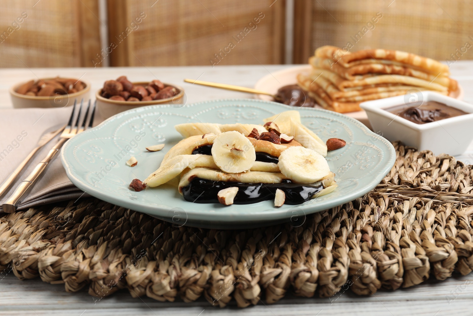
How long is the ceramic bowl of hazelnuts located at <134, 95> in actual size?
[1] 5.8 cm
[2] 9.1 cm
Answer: 2
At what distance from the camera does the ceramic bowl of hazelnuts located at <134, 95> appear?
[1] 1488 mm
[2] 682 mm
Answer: 2
